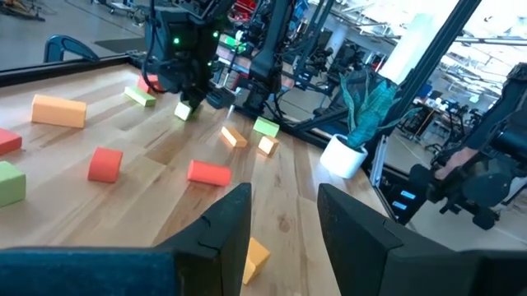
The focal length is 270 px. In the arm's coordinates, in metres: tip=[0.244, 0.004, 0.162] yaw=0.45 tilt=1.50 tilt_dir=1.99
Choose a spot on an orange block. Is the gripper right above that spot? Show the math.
Orange block: pixel (104, 164)
Spot straight below the gripper: below the image
Gap right in the image ≈ -0.153 m
Gap up in the image ≈ 0.188 m
Image right, in the arm's axes = (cos(yaw), sin(yaw)) = (cos(0.45), sin(0.45)) = (0.900, 0.435)
Image up, in the arm's axes = (-sin(yaw), cos(yaw)) = (-0.435, 0.900)
Move = gap right × image right + gap up × image up = -0.153 × (0.900, 0.435) + 0.188 × (-0.435, 0.900) = (-0.219, 0.103) m
New position = tip + move = (0.244, 0.004) + (-0.219, 0.103) = (0.025, 0.107) m
Distance to move = √((-0.219)² + 0.103²) = 0.242 m
Lined up (within 0.02 m)? 0.242 ≥ 0.02, so no
